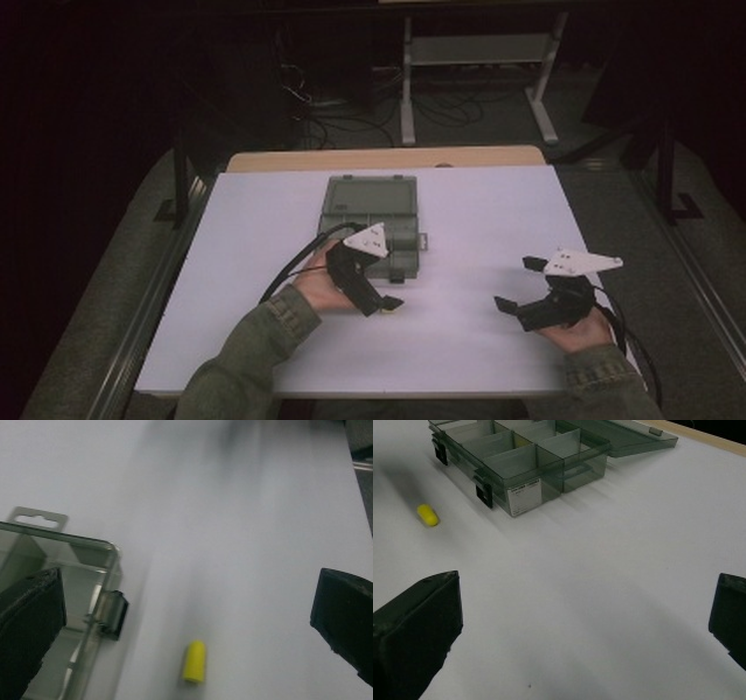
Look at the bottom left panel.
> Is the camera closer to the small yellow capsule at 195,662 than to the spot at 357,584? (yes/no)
no
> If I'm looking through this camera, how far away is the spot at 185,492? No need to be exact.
24 cm
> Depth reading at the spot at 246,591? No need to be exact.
20 cm
